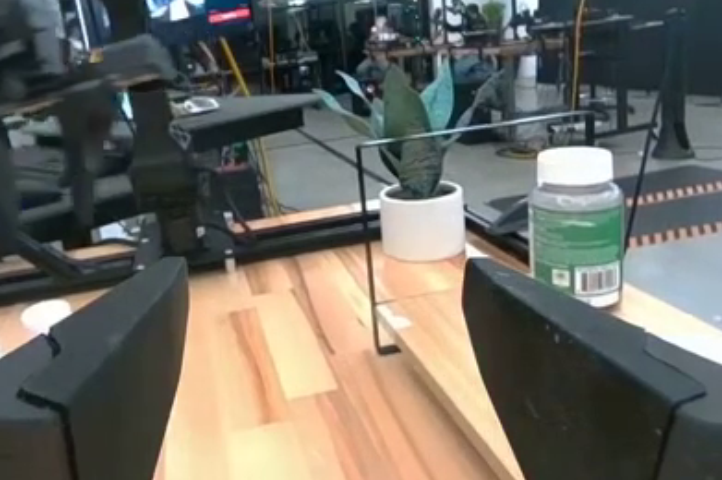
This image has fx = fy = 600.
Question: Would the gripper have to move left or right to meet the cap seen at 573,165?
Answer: right

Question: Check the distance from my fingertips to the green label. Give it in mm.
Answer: 368

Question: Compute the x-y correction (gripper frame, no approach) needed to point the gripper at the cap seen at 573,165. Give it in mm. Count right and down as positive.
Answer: (199, 85)

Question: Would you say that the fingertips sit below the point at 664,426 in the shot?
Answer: no

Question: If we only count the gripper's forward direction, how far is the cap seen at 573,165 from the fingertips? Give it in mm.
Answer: 302

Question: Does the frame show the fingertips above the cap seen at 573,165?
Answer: no

